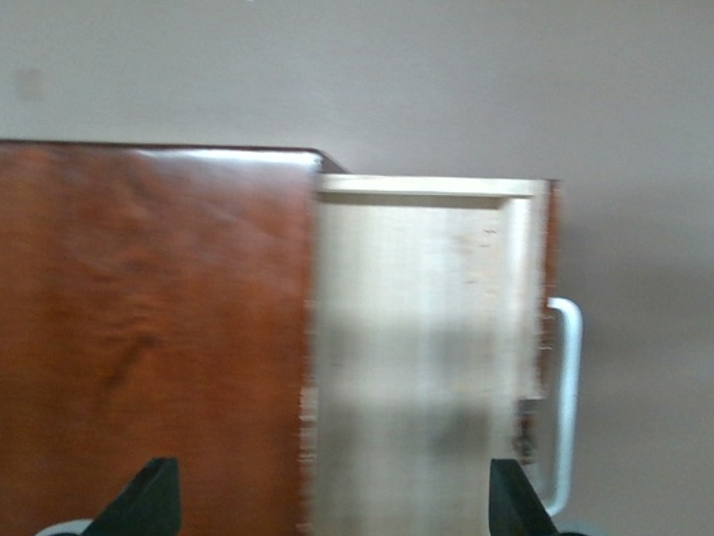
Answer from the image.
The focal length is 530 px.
> depth from camera for pixel (x=690, y=150)
Round it. Reply in plain English.
19 in, roughly.
> Which is nearer in depth, pixel (x=255, y=18) or pixel (x=305, y=255)? Reply in plain English.
Going with pixel (x=305, y=255).
> Which is the more faraway one, pixel (x=493, y=247) or pixel (x=198, y=345)? Reply in plain English.
Pixel (x=493, y=247) is farther.
> Depth reading at pixel (x=41, y=344)? Round it. Reply in plain English.
Roughly 13 in from the viewpoint.
> I'd like to know the distance between pixel (x=41, y=344) and pixel (x=198, y=345). Round it. Reply in plain English.
My estimate is 4 in.
